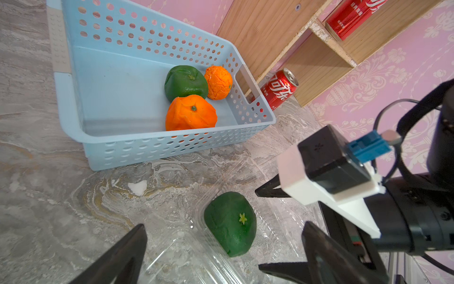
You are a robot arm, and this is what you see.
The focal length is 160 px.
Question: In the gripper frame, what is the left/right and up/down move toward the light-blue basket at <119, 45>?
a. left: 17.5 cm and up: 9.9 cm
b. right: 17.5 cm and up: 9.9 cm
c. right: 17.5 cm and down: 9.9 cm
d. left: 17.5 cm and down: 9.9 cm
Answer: a

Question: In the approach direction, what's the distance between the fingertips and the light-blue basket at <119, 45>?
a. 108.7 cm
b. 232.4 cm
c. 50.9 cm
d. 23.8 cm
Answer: d

